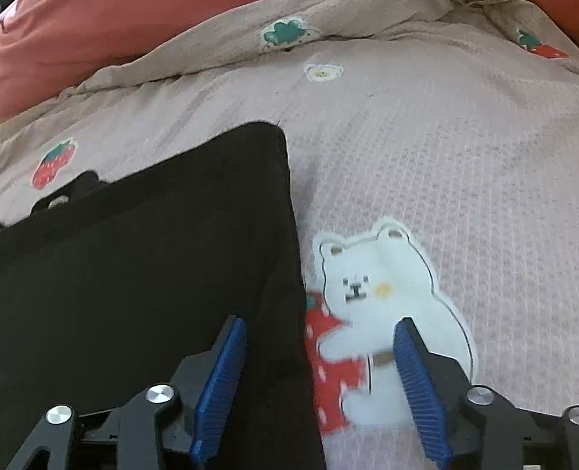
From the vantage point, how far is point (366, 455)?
97 millimetres

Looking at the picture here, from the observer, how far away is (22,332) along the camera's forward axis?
0.498ft

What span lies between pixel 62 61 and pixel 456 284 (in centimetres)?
47.6

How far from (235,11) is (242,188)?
8.58 inches

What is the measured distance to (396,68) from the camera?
0.257 metres

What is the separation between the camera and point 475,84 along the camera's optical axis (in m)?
0.220

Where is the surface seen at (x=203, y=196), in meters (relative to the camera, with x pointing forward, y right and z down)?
(0.177, -0.044, -0.020)

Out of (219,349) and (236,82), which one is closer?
(219,349)

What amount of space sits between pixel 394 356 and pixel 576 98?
228mm

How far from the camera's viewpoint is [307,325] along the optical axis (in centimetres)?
13.6

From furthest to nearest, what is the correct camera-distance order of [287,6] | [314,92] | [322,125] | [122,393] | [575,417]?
[287,6] → [314,92] → [322,125] → [122,393] → [575,417]

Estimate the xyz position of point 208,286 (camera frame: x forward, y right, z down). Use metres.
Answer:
(0.146, -0.034, 0.022)

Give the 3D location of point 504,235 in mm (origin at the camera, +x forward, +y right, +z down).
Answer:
(137, 95, 0)

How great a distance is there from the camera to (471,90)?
21.5 cm

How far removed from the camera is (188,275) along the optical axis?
151mm

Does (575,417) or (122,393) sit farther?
(122,393)

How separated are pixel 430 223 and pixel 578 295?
0.247 ft

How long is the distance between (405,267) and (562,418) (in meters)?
0.090

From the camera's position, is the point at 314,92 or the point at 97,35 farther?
the point at 97,35

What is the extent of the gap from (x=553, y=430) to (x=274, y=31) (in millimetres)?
334

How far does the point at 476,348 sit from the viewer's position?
0.111 m

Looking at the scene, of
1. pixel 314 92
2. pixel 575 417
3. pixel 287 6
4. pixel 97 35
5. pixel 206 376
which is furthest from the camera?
pixel 97 35

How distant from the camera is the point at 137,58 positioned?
351 millimetres
